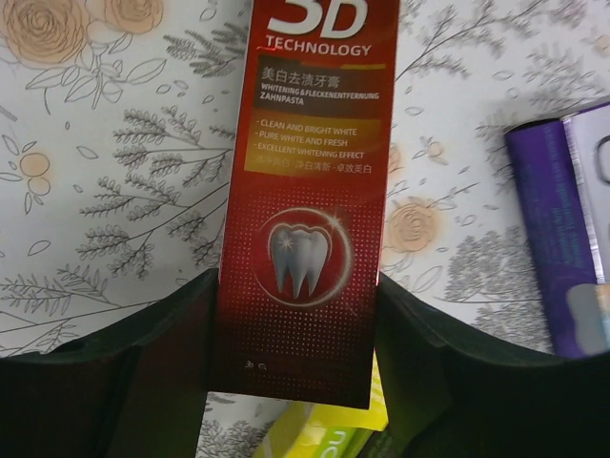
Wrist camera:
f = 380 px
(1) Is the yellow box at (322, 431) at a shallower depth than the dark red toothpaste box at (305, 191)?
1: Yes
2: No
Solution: 2
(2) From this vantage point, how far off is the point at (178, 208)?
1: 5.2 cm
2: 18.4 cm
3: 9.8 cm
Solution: 2
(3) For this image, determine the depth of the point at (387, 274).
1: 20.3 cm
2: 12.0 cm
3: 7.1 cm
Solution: 1
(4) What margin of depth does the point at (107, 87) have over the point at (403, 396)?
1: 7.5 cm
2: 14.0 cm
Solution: 1
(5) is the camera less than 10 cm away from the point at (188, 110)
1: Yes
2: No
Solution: 2
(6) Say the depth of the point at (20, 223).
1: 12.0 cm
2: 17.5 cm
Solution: 2
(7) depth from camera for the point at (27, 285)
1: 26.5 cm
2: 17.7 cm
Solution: 2
